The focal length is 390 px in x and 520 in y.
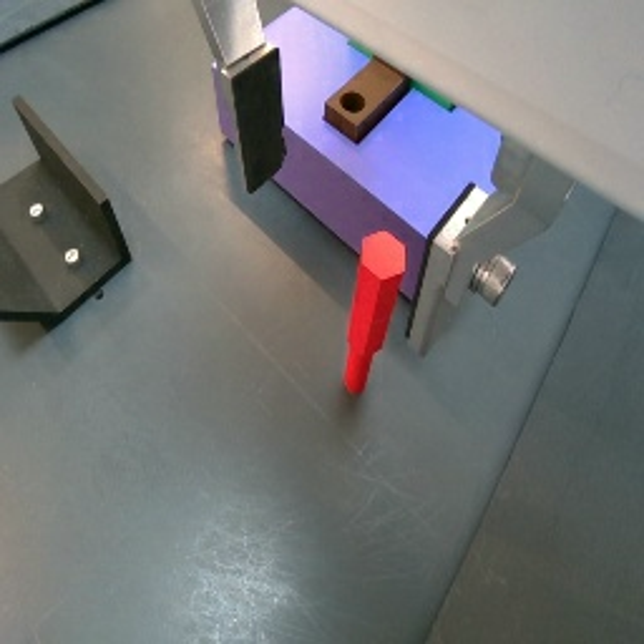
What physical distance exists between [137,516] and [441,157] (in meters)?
0.266

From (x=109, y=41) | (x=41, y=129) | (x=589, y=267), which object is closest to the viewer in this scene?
(x=41, y=129)

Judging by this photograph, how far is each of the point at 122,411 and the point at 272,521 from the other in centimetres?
11.1

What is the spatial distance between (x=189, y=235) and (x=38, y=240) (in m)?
0.112

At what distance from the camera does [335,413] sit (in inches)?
10.07

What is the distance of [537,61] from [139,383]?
0.839ft

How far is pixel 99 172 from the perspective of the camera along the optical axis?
335 millimetres

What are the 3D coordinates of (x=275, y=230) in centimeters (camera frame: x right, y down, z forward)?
(-3.2, -5.6, 31.8)

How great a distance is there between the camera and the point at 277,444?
0.807 ft

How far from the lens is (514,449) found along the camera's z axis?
0.251 meters

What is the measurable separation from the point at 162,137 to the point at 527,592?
1.216 ft

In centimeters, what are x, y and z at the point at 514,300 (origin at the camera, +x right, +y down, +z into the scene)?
(15.3, -1.2, 30.0)

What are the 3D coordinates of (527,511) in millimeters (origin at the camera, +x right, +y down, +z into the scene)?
(115, 77, 211)

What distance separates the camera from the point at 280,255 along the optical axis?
307 mm

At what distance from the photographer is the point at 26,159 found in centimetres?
33.8

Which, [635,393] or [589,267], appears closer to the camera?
[635,393]

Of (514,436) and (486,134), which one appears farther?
(486,134)

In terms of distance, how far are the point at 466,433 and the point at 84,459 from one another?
24.0 centimetres

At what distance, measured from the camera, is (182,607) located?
0.680ft

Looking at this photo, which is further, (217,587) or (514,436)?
(514,436)

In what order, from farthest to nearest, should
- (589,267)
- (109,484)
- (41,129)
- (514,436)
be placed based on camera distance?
(589,267)
(41,129)
(514,436)
(109,484)

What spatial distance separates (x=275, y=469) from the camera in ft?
0.786

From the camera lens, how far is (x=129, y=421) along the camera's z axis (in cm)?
24.7
